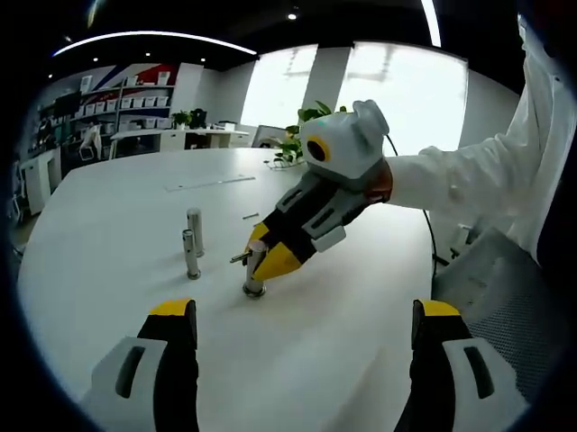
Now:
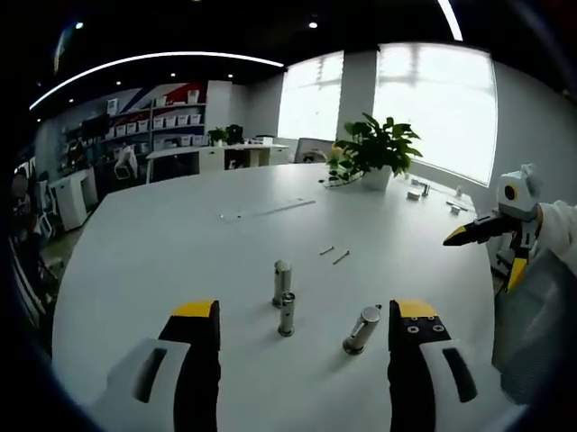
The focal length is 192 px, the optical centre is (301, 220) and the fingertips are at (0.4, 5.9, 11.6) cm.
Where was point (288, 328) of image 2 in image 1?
[194, 271]
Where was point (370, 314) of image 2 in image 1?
[254, 245]
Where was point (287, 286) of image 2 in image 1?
[196, 230]
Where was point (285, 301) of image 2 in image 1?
[184, 239]
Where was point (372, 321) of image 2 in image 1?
[257, 254]
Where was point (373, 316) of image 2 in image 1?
[257, 246]
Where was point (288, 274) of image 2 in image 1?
[196, 218]
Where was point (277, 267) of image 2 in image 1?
[188, 213]
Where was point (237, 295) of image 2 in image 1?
[163, 248]
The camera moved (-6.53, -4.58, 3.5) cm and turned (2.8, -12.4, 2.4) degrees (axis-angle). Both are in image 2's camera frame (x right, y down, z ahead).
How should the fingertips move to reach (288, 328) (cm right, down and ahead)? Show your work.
Match in image 1: (194, 271)
Lens distortion: too large to triangulate
Depth ~ 18.6 cm
Right of the camera ~ -1.4 cm
Down from the camera ~ 11.9 cm
Offset = (right, down, depth) - fingertips = (-1.4, 11.9, 18.6) - (0.4, 5.9, 11.6) = (-1.8, 6.0, 7.0) cm
Between the fingers? no
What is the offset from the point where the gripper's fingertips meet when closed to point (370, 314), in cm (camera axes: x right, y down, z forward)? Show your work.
Match in image 1: (254, 245)
Lens distortion: too large to triangulate
Depth ~ 15.1 cm
Right of the camera ~ 6.3 cm
Down from the camera ~ 8.6 cm
Offset = (right, down, depth) - fingertips = (6.3, 8.6, 15.1) - (0.4, 5.9, 11.6) = (5.9, 2.7, 3.5) cm
Between the fingers? no
